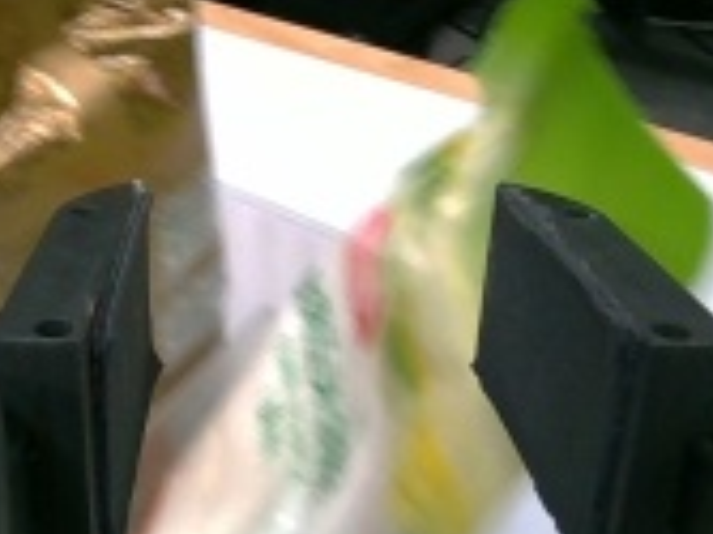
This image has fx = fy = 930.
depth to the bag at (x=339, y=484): 17.0 centimetres
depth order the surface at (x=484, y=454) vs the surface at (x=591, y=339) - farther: the surface at (x=484, y=454)
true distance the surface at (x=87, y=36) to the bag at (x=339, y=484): 9.3 centimetres
